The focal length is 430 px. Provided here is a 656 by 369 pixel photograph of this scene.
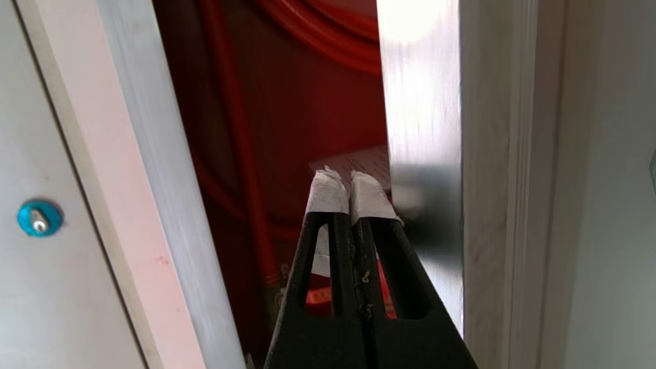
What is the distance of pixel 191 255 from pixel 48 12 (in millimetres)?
305

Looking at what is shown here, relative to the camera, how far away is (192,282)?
35.9cm

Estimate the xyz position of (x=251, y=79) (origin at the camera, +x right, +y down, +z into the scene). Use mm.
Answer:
(-88, -119, 485)

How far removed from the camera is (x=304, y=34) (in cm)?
44.7

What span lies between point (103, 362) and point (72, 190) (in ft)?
0.845

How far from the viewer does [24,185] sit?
0.493m

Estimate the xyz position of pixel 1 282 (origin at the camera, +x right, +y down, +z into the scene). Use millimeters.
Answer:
(-414, 124, 517)

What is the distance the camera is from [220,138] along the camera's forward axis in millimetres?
444

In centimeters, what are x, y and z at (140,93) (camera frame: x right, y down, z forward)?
(-13.6, -6.6, 30.4)

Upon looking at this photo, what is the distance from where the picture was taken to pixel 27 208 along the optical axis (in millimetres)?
499

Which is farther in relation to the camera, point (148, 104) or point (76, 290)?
point (76, 290)

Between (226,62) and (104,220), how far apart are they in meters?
0.273

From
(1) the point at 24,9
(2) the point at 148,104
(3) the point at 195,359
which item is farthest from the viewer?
(3) the point at 195,359

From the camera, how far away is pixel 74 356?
0.572 metres

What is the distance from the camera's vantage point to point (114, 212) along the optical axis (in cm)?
50.5

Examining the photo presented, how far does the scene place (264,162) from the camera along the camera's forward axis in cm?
51.8

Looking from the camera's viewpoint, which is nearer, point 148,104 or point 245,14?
point 148,104

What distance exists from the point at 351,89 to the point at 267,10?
13.7 cm

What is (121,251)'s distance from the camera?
1.736 feet

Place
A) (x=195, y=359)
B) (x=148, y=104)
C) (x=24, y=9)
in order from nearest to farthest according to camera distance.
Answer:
(x=148, y=104) → (x=24, y=9) → (x=195, y=359)

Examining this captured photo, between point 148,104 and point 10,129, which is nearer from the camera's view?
point 148,104

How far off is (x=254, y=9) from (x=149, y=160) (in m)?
0.225

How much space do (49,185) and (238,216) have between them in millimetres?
243
